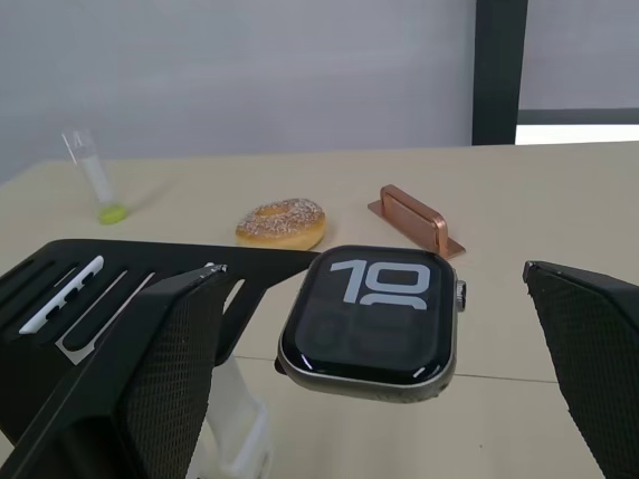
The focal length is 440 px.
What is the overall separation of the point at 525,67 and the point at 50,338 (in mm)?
895

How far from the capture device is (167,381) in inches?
2.76

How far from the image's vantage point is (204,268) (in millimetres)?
100

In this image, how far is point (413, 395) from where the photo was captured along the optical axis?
0.267ft

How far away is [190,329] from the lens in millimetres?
81

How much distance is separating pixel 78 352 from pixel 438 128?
0.777 meters

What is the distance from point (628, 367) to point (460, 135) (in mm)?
785

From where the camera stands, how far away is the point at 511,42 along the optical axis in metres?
0.658

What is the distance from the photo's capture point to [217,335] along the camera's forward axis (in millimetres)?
98

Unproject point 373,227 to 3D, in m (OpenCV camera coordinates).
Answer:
(0.058, -0.013, 0.465)

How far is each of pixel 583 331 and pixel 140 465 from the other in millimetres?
78

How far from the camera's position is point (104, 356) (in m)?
0.064

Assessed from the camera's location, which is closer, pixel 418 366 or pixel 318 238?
pixel 418 366

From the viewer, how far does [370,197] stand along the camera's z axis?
1.708ft

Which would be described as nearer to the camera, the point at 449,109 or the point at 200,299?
the point at 200,299

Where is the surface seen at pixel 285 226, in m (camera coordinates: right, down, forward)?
(-0.033, -0.013, 0.428)

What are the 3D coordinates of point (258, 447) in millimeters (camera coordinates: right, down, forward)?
(-22, 76, 160)

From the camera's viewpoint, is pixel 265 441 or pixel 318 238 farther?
pixel 318 238

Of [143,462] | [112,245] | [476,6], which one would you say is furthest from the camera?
[476,6]

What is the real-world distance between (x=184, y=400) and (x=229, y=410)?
2.68 inches

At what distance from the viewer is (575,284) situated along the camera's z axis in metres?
0.083

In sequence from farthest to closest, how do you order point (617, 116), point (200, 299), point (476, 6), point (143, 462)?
point (617, 116)
point (476, 6)
point (200, 299)
point (143, 462)

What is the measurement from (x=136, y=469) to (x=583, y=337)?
0.257 feet
